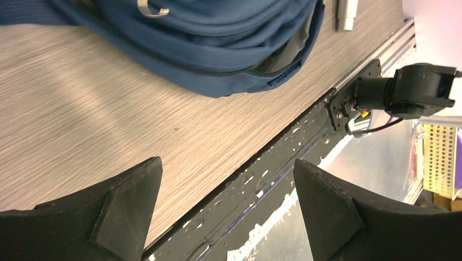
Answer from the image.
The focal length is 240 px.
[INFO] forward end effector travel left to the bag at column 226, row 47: 7.5 cm
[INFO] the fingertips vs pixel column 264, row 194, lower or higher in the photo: higher
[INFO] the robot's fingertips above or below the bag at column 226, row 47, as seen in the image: below
